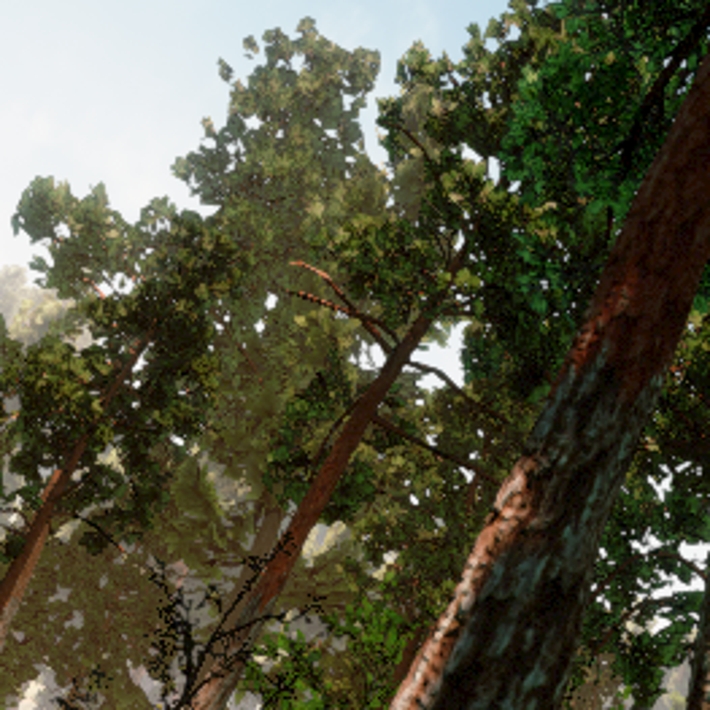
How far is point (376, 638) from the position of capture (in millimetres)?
29310

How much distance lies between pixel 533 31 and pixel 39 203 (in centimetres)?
3835

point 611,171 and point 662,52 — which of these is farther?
point 662,52

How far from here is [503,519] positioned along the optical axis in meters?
3.66

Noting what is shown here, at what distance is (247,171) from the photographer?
189 feet

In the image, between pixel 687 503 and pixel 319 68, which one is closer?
pixel 687 503

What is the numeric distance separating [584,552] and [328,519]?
28.1 meters

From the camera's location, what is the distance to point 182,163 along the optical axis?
217ft

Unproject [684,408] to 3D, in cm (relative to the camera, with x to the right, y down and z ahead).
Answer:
(1197, 171, 3160)

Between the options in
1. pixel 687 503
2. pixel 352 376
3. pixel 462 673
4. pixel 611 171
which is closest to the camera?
pixel 462 673

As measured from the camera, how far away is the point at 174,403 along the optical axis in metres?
34.2

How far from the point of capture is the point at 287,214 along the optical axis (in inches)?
2569

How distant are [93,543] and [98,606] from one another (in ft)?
83.5

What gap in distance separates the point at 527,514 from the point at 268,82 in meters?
64.5

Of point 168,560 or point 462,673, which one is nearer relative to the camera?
point 462,673

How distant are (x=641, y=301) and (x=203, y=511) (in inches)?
2120

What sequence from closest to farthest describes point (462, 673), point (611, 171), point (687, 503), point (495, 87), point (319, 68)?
1. point (462, 673)
2. point (611, 171)
3. point (687, 503)
4. point (495, 87)
5. point (319, 68)

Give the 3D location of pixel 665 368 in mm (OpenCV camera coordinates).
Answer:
(1438, 33, 4001)

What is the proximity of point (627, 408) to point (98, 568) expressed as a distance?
59749 mm

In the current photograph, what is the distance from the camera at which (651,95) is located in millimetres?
7561

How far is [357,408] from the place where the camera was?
27.6 m

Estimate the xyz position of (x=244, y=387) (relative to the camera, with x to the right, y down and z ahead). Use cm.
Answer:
(-747, 173, 6039)

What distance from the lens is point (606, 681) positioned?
71.3 meters
